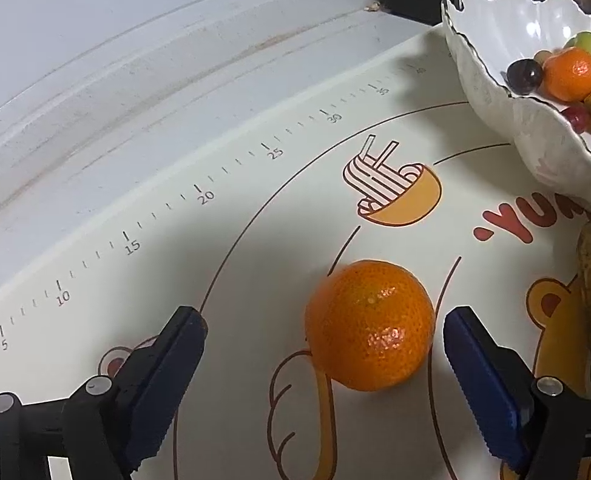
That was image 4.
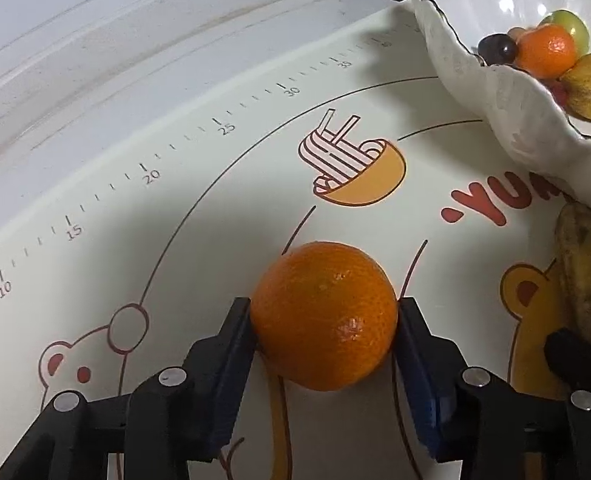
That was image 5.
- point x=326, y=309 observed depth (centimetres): 10
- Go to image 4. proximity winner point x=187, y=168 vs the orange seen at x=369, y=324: orange seen at x=369, y=324
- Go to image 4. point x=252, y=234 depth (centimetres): 18
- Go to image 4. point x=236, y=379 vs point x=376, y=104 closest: point x=236, y=379
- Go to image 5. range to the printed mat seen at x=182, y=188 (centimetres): 17
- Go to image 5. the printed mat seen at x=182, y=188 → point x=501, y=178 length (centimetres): 16
